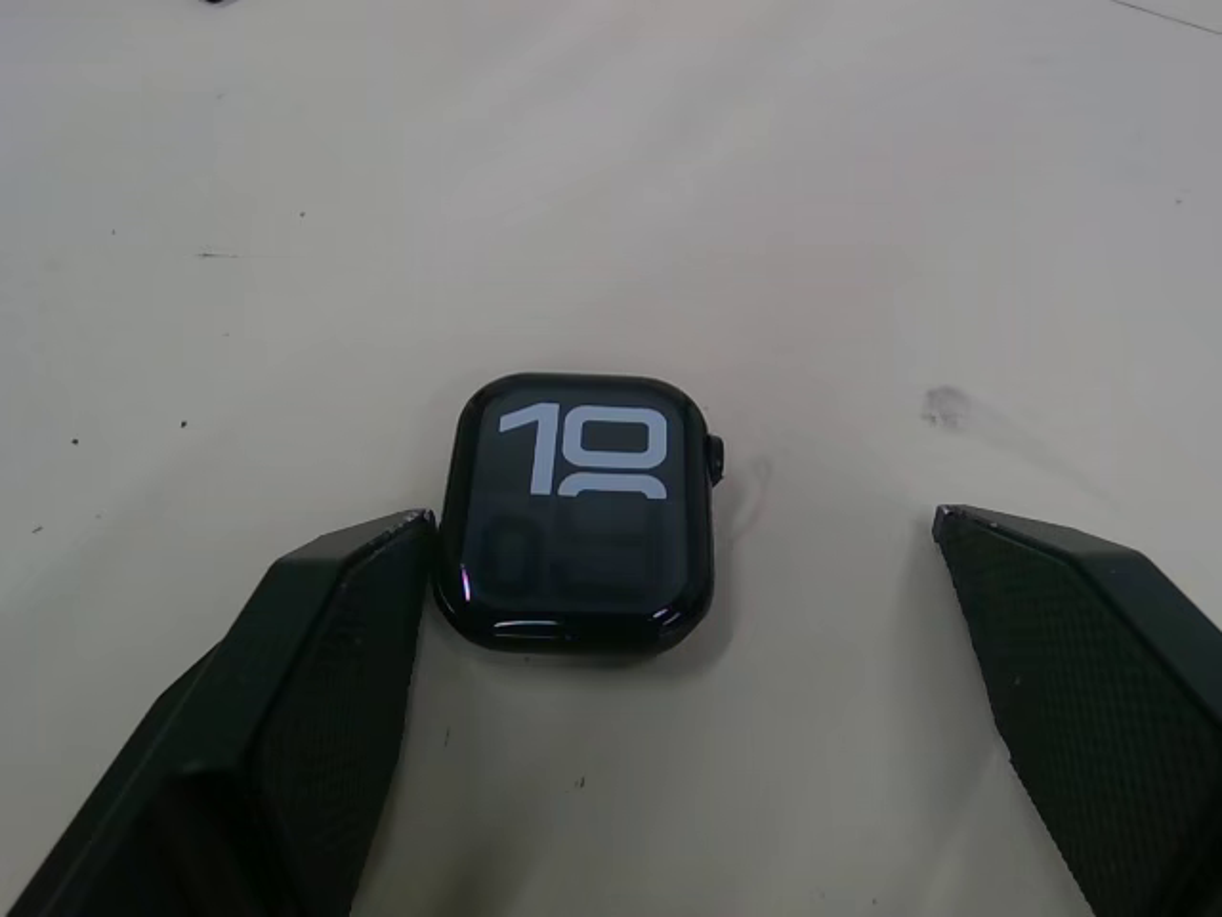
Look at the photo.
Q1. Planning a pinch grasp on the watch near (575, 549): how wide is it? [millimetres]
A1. 32

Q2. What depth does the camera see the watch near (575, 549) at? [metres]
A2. 0.088

